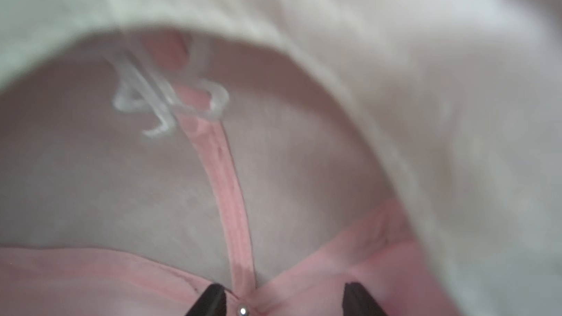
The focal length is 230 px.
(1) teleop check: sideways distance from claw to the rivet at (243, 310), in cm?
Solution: 1.7 centimeters left.
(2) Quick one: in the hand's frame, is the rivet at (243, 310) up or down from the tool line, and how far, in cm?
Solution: 2.5 centimeters down.
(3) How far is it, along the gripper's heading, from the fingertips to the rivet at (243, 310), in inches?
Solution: 0.4 inches.
